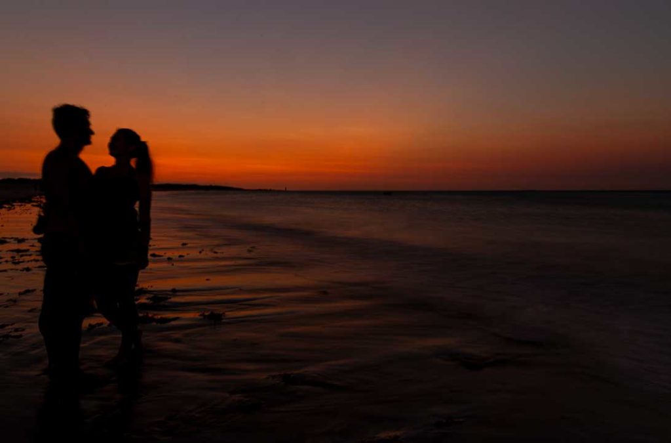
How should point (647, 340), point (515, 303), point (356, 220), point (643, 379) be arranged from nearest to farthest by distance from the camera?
point (643, 379) < point (647, 340) < point (515, 303) < point (356, 220)

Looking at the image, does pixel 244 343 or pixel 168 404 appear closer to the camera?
pixel 168 404

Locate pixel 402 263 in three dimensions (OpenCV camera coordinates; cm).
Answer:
(210, 131, 1501)

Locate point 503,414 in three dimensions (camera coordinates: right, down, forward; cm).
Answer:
(146, 167, 416)

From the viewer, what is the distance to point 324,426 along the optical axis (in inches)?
151

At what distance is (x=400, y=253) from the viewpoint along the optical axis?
58.0 feet

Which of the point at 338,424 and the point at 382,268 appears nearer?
the point at 338,424

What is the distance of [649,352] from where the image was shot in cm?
636

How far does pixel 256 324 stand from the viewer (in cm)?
700

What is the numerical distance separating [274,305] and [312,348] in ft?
8.36

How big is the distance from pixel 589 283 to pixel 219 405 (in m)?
11.1

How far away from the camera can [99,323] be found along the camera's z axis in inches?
264

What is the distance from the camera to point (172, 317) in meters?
7.16

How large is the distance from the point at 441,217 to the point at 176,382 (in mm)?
42784

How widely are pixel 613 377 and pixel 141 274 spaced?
948 centimetres

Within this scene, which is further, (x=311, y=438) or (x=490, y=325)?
(x=490, y=325)

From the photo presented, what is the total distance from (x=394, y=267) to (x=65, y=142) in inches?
427

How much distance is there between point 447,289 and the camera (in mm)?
10750

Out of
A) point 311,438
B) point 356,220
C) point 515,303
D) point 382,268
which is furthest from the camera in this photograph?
point 356,220

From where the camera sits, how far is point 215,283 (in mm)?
10141

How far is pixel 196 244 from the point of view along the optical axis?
701 inches

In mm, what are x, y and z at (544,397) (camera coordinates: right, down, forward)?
(2001, 1678, 4586)

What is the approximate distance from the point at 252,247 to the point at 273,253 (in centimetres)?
163
